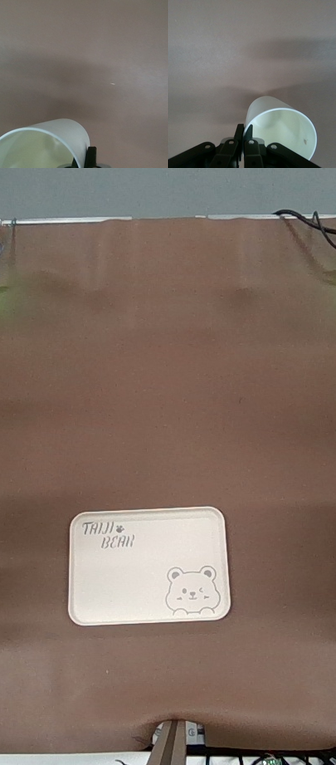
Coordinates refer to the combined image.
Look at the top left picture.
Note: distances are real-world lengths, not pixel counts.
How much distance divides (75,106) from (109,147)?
10.5 cm

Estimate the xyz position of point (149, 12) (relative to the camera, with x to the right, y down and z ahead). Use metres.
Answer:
(0.122, -0.132, 0.319)

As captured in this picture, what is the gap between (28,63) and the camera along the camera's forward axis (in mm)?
351

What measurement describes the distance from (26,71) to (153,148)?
0.962ft

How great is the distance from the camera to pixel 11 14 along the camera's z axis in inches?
13.81

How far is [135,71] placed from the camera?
327 millimetres

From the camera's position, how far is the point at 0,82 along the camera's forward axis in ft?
1.179

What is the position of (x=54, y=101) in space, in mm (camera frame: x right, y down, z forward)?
(-58, 34, 348)

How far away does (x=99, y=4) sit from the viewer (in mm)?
330

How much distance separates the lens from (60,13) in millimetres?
339

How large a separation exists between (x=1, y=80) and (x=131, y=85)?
25.8 cm

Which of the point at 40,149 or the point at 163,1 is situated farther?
the point at 163,1

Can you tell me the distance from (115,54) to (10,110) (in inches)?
9.31

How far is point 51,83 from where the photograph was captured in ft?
1.139

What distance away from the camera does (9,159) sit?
0.146 m

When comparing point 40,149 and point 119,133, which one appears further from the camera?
point 119,133

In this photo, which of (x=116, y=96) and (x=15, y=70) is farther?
(x=15, y=70)
